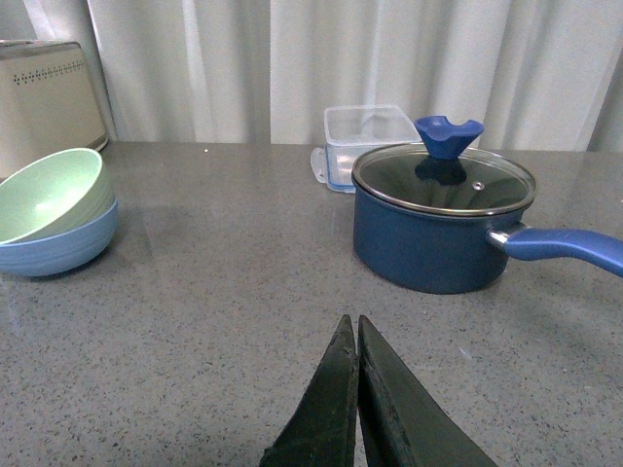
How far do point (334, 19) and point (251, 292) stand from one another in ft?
1.682

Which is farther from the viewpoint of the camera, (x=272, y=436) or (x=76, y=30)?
(x=76, y=30)

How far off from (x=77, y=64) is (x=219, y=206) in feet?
1.251

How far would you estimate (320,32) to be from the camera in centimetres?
65.0

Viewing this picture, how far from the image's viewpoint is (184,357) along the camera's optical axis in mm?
294

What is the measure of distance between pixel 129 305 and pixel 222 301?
0.272 feet

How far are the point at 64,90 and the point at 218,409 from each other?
0.591 metres

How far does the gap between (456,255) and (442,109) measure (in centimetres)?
46.7

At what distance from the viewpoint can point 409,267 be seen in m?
0.348

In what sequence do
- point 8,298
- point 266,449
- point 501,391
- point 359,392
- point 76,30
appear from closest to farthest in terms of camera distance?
1. point 359,392
2. point 266,449
3. point 501,391
4. point 8,298
5. point 76,30

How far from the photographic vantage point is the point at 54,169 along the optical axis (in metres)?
0.420

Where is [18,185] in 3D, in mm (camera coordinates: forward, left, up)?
(405, 311, 56)

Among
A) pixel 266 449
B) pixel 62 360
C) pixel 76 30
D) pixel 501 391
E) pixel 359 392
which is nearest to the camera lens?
pixel 359 392

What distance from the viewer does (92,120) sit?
0.683 meters

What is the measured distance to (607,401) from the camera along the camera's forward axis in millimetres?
261

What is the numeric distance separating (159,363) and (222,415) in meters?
0.071

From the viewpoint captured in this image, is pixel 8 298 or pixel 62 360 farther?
pixel 8 298

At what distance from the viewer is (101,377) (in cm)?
27.9

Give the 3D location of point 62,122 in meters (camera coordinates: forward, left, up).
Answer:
(0.606, 0.393, 0.183)

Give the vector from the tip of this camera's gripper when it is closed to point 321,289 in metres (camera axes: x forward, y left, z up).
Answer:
(0.263, -0.001, -0.025)

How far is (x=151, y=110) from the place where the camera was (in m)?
0.724

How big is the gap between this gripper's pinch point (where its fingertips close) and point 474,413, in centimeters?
20.4

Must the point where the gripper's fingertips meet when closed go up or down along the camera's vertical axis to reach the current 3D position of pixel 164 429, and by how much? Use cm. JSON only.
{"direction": "down", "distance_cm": 9.9}

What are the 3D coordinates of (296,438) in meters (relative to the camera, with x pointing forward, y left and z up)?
(0.061, 0.002, -0.032)

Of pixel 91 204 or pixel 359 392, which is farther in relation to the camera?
pixel 91 204

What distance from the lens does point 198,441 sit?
237 mm

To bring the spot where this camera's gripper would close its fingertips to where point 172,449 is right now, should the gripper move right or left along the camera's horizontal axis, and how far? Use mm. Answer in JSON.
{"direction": "left", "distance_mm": 92}
